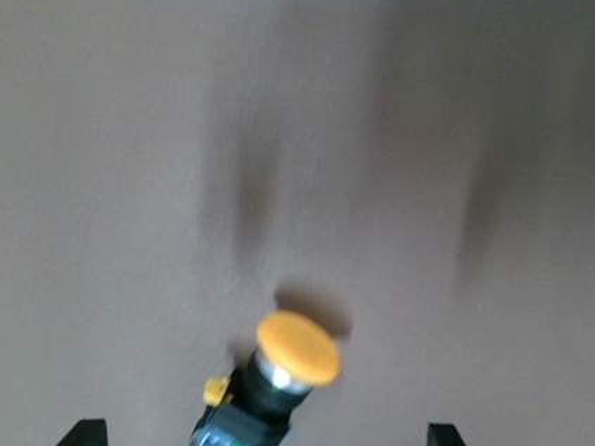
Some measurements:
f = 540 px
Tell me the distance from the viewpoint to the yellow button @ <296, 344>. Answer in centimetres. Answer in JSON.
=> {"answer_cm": 21.7}
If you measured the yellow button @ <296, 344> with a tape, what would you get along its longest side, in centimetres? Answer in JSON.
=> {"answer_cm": 3.7}
